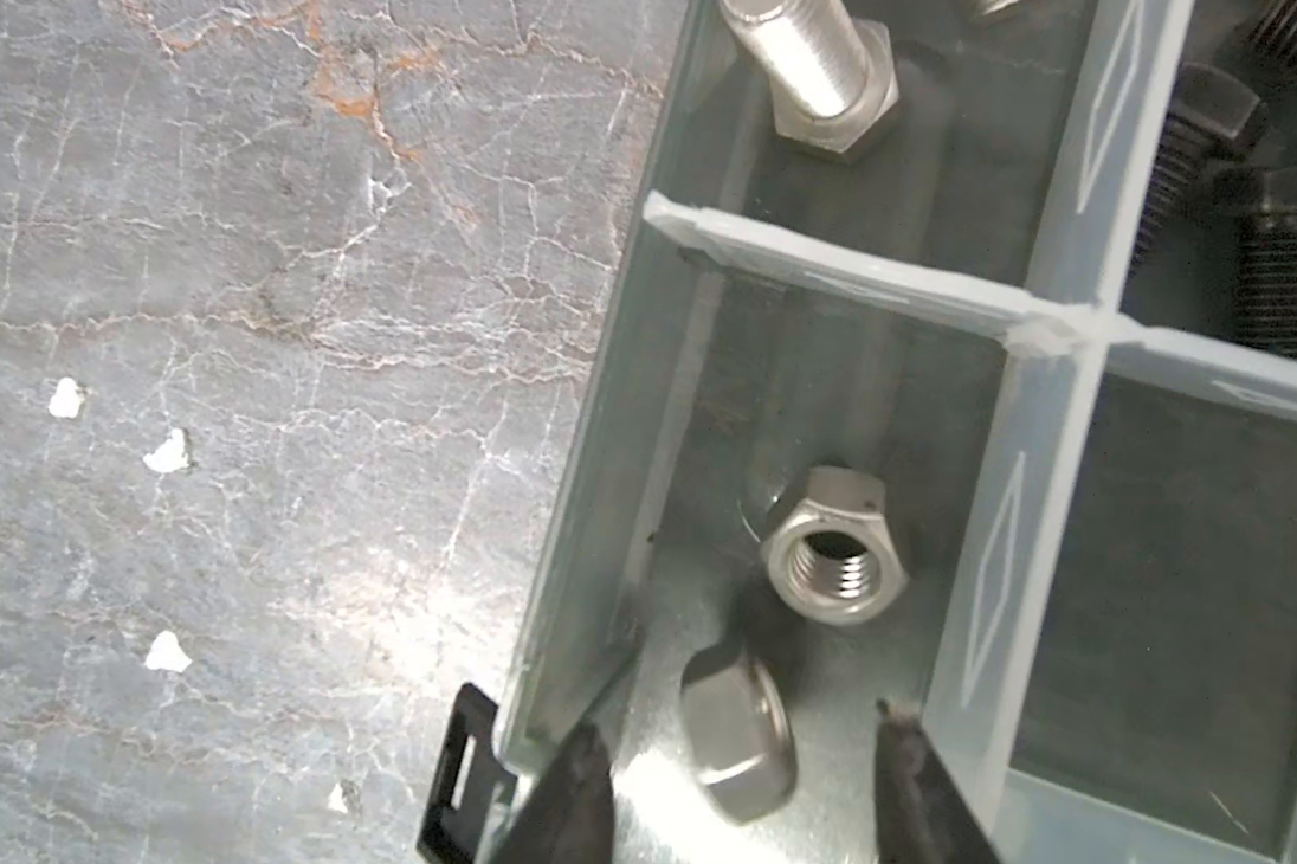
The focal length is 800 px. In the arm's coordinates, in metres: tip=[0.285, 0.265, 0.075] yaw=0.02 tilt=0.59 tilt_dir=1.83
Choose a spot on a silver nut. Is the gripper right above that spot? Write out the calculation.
Silver nut: pixel (736, 747)
Spot straight below the gripper: (780, 638)
Error right in the picture ≈ -0.007 m
Error up in the picture ≈ -0.017 m
Picture right, in the arm's axes = (cos(yaw), sin(yaw)) = (cos(0.02), sin(0.02)) = (1.000, 0.020)
Picture up, in the arm's axes = (-sin(yaw), cos(yaw)) = (-0.020, 1.000)
Move = error right * picture right + error up * picture up = -0.007 * (1.000, 0.020) + (-0.017) * (-0.020, 1.000) = (-0.007, -0.017) m
New position = tip + move = (0.285, 0.265) + (-0.007, -0.017) = (0.278, 0.248) m
Distance to move = sqrt((-0.007)^2 + (-0.017)^2) = 0.018 m
Lined up (within 0.02 m)? 0.018 < 0.02, so yes
